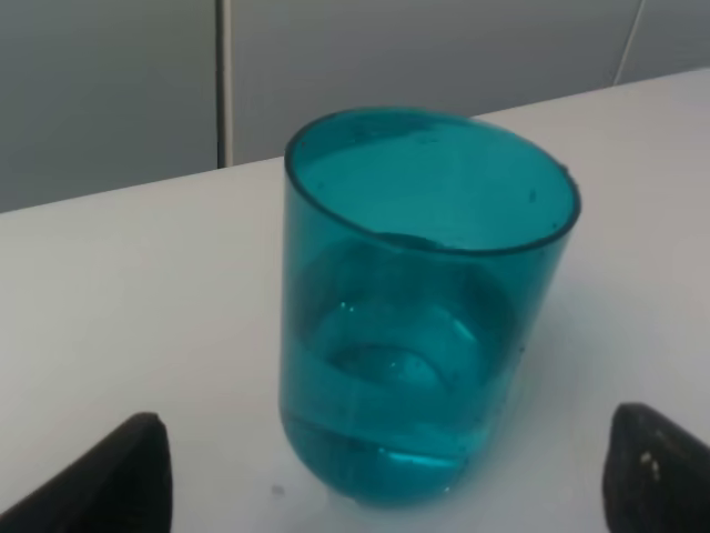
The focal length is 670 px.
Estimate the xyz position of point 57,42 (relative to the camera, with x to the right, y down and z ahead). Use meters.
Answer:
(-0.160, -0.119, 0.368)

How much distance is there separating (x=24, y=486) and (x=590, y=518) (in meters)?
0.151

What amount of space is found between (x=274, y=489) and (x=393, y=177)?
93 millimetres

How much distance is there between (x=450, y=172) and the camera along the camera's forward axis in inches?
7.70

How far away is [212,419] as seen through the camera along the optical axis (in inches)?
7.79

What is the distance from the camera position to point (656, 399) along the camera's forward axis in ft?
0.768

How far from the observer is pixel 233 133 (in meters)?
0.454

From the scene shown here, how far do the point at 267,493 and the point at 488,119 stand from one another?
0.294 m

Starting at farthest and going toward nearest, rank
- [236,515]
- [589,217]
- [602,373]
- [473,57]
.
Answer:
[473,57]
[589,217]
[602,373]
[236,515]

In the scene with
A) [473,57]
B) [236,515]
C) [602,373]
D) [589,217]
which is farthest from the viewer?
[473,57]

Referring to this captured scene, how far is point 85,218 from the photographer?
0.886 ft

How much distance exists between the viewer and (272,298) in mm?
247

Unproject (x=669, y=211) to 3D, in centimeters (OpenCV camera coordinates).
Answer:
(16.2, -2.6, 34.9)

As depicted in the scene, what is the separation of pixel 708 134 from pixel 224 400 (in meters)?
0.375

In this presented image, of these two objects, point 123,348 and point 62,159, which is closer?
point 123,348

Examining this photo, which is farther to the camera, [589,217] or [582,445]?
[589,217]

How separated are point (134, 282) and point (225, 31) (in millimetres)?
222

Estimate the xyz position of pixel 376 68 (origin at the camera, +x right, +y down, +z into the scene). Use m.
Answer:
(0.016, -0.137, 0.477)

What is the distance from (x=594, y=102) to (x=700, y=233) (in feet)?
0.503

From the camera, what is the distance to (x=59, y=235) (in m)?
0.258

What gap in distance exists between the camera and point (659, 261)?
1.014 ft

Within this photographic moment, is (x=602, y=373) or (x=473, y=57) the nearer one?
(x=602, y=373)

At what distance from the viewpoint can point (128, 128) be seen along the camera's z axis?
0.417 m
